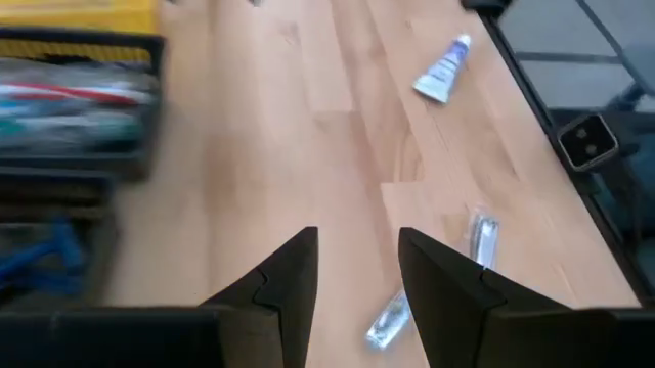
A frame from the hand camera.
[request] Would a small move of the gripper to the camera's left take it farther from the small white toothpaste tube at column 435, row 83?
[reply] Yes.
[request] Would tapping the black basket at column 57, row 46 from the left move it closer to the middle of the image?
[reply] Yes.
